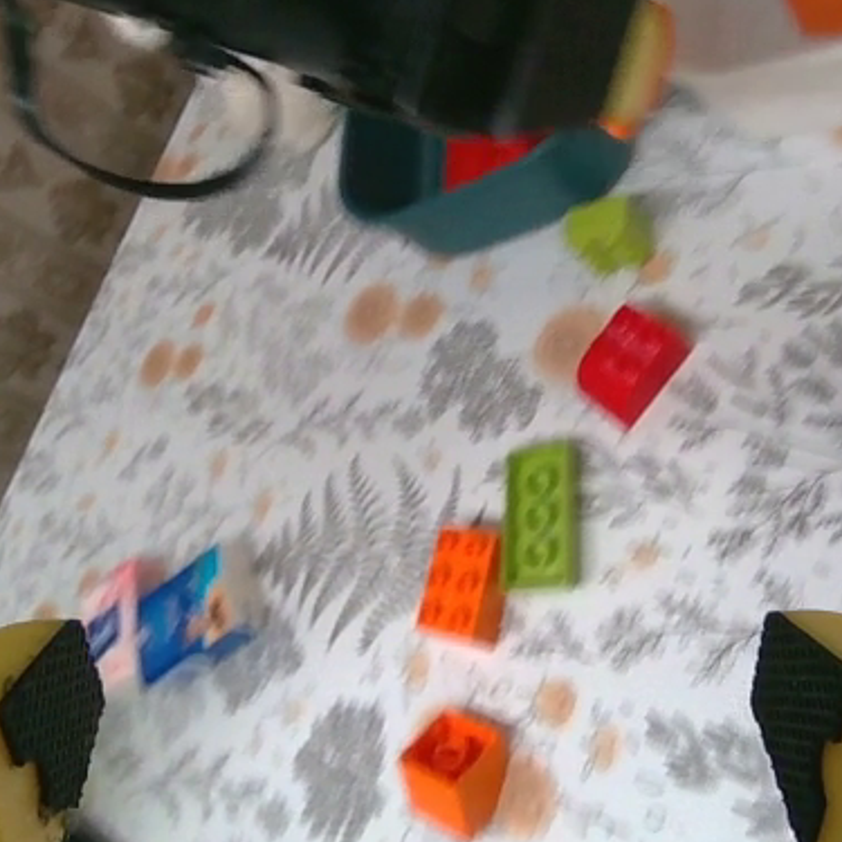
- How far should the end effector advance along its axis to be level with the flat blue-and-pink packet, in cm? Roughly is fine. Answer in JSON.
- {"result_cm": 30}
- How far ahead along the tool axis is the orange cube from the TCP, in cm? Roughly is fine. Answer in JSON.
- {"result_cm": 17}
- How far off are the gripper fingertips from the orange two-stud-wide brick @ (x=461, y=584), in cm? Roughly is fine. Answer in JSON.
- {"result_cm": 30}
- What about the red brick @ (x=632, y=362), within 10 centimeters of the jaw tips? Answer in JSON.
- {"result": false}
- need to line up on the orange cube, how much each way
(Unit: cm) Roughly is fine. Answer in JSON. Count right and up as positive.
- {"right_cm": 1, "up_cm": -23}
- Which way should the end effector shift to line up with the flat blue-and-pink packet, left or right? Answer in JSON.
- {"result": "left"}
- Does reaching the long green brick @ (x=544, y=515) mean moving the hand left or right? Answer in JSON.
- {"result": "right"}
